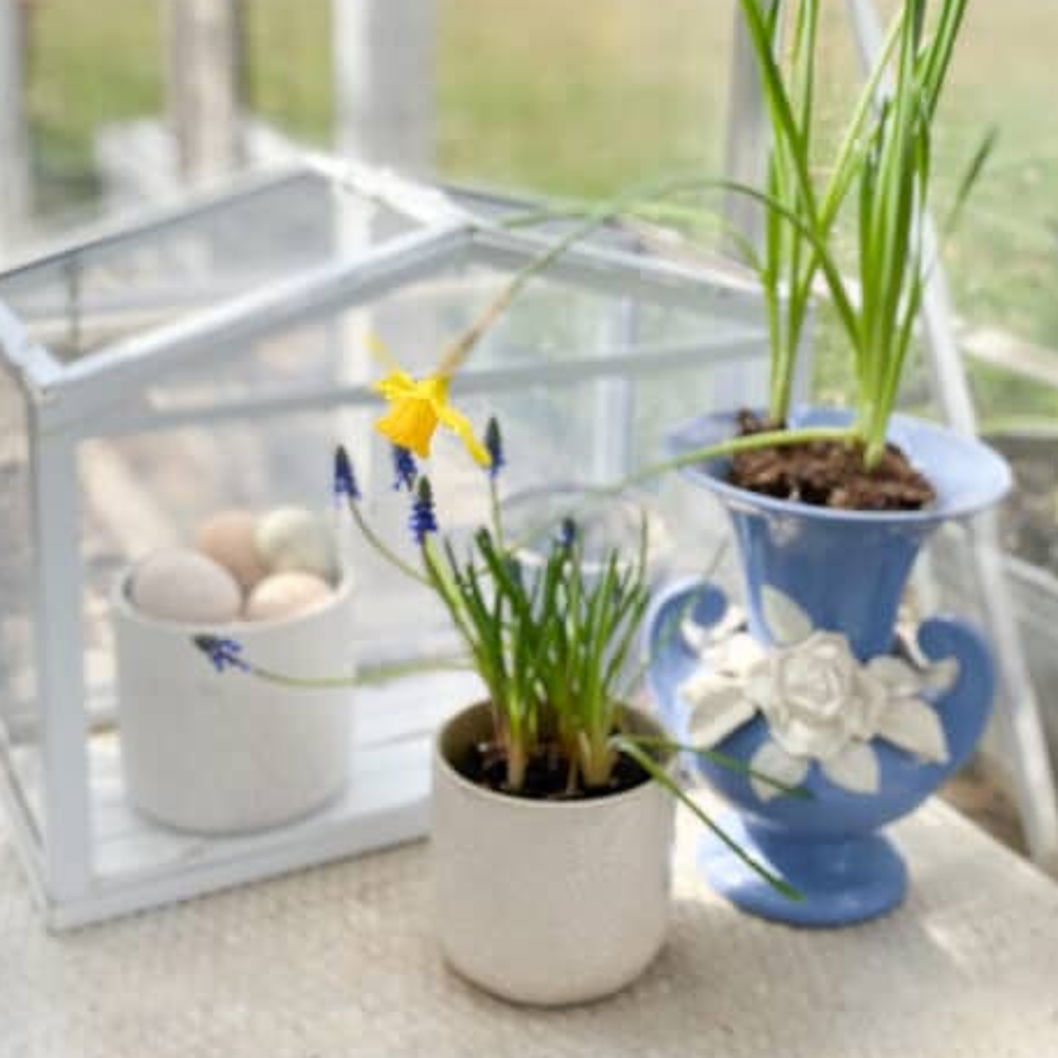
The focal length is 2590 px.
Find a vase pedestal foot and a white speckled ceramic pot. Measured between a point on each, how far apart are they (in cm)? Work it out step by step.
Vase pedestal foot: pixel (808, 871), depth ≈ 109.0 cm
White speckled ceramic pot: pixel (548, 880), depth ≈ 100.7 cm
Offset across the image ≈ 10.5 cm
Depth offset = 109.0 - 100.7 = 8.3 cm
Distance = sqrt(offset across the image^2 + depth offset^2) = sqrt(10.5^2 + 8.3^2) = 13.4 cm
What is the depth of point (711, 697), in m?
1.067
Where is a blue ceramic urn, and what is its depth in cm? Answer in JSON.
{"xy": [824, 678], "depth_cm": 104.9}
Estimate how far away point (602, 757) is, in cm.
103.6
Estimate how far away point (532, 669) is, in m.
1.034
